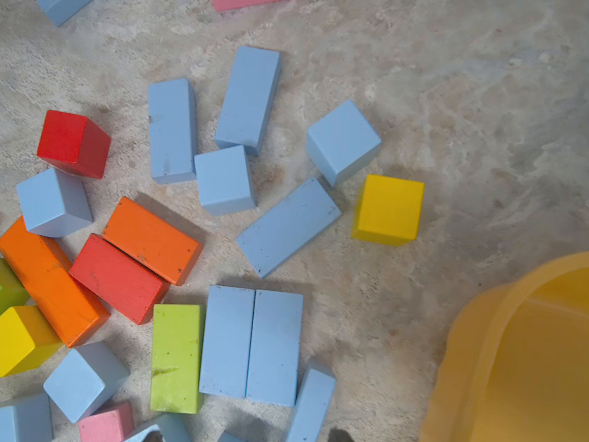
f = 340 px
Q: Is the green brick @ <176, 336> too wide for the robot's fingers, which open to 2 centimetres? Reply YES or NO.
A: YES.
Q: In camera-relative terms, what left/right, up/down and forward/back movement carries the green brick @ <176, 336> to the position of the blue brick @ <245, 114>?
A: 4.2 centimetres to the right / 13.2 centimetres up / 1.0 centimetres forward.
